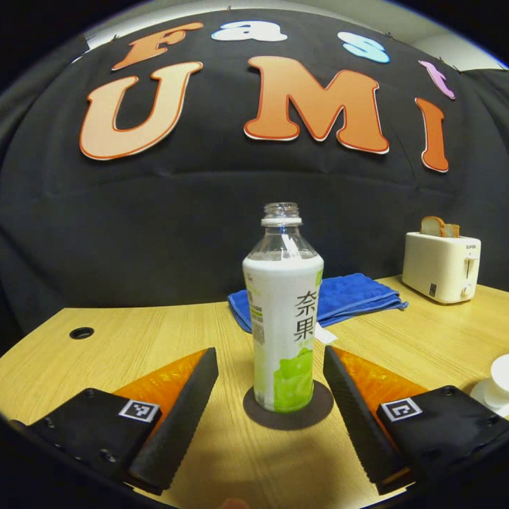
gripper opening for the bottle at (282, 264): 48 millimetres.
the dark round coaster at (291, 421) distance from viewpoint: 165 millimetres.
